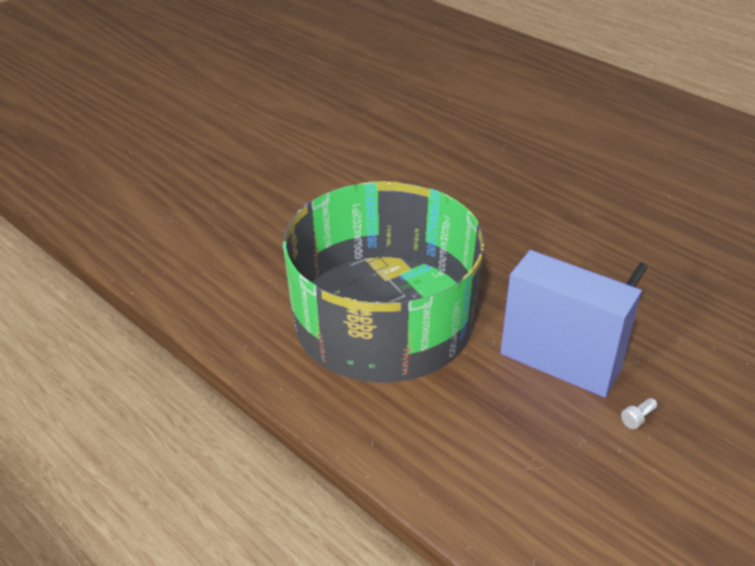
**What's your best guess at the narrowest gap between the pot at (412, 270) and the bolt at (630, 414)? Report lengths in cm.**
About 16 cm.

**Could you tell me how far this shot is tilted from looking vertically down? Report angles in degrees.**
About 50 deg.

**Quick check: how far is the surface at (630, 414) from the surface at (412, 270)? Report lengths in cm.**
About 28 cm.

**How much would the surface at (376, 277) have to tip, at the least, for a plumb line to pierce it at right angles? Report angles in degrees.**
About 0 deg.

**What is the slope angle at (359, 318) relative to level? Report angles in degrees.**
About 89 deg.

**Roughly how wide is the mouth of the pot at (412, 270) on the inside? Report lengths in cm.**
About 18 cm.

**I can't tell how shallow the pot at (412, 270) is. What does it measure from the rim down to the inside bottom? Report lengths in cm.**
About 10 cm.

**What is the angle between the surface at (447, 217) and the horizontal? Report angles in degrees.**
About 89 deg.

